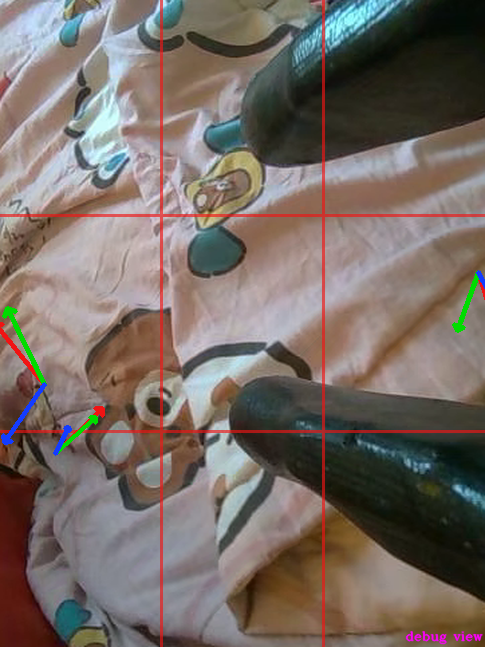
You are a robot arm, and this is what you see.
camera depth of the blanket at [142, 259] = 19.4 in
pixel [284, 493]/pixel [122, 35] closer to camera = pixel [284, 493]
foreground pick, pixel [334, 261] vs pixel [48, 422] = pixel [334, 261]
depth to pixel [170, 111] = 17.7 in
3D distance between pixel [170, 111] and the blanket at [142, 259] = 5.2 in
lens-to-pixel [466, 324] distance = 11.2 in
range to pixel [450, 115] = 3.3 in
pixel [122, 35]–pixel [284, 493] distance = 15.9 in
